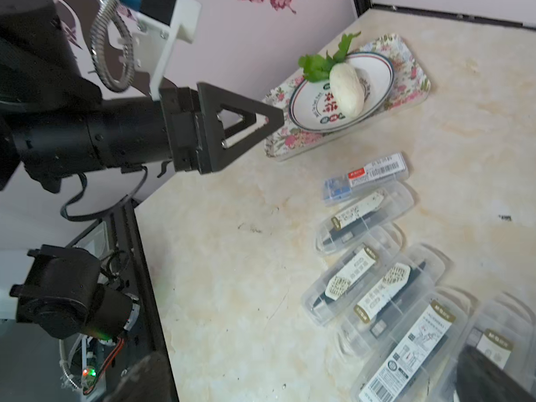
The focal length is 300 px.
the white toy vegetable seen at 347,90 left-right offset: 53mm to the right
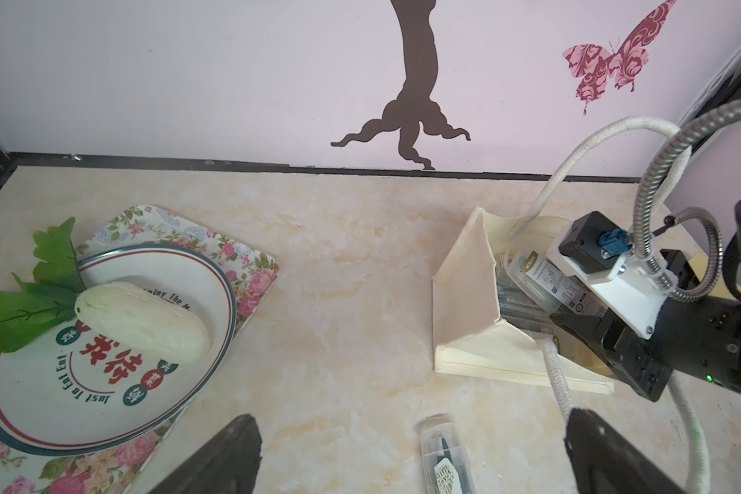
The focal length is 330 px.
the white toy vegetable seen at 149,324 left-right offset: 238mm to the left
